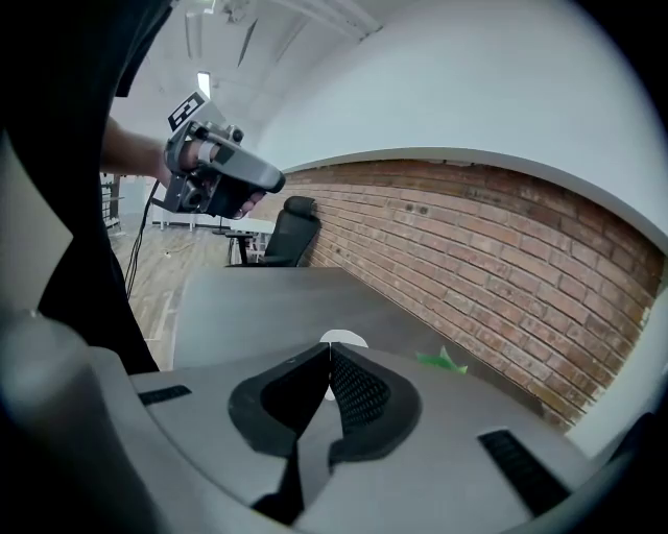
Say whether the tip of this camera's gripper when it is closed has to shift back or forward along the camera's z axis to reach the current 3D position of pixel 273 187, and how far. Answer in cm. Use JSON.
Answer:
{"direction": "forward", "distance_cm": 4.2}

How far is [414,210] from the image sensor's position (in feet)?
2.105

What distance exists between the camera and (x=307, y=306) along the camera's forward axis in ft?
1.731

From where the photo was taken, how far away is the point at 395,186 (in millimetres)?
708

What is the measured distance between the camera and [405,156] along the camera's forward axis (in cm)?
59.7

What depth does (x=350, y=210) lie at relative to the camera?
94.0 cm

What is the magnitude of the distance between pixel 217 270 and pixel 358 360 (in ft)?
2.282

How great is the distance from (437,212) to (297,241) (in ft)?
3.124

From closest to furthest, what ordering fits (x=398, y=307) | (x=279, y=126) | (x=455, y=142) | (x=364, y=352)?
1. (x=364, y=352)
2. (x=455, y=142)
3. (x=398, y=307)
4. (x=279, y=126)

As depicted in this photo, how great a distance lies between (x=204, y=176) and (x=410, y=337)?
25.75 inches

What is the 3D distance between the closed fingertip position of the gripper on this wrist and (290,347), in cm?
29.5

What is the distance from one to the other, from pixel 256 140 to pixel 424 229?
4.032 meters

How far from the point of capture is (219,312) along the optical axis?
37.4cm

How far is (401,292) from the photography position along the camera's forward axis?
0.698 meters

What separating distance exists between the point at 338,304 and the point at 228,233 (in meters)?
1.100

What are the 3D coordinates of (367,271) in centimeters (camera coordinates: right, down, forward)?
(17.8, 1.8, 84.5)

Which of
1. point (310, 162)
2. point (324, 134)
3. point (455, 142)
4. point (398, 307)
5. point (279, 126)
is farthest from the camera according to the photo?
point (279, 126)

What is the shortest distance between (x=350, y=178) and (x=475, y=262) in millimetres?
835

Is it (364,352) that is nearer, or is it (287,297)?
(364,352)

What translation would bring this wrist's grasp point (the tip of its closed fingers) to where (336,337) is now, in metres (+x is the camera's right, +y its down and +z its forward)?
(0.010, 0.086, 0.197)

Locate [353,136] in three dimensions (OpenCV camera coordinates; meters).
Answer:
(0.101, -0.739, 0.728)

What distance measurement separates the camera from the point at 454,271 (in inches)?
20.61

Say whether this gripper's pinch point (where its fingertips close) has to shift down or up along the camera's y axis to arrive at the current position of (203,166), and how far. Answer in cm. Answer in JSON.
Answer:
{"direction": "up", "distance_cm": 17.2}

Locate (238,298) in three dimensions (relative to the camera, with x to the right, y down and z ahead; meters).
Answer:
(-0.307, 0.097, 0.453)

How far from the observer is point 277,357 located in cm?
31.2

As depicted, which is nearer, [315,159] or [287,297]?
[287,297]

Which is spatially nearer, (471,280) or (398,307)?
(471,280)
